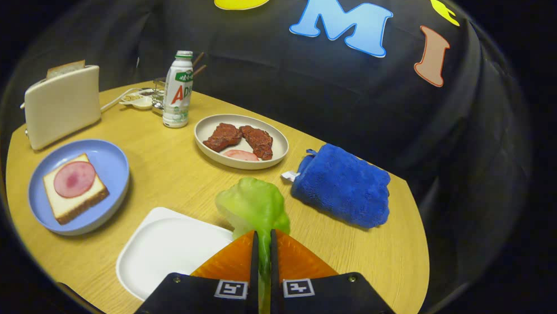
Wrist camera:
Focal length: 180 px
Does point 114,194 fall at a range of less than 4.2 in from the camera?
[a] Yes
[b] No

[b] No

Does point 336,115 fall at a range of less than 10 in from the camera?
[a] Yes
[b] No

[b] No

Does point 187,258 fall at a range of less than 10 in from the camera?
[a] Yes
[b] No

[a] Yes

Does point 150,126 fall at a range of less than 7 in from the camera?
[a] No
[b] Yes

[a] No

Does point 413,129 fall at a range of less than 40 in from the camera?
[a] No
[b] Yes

[b] Yes

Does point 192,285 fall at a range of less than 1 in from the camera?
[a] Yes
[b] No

[b] No

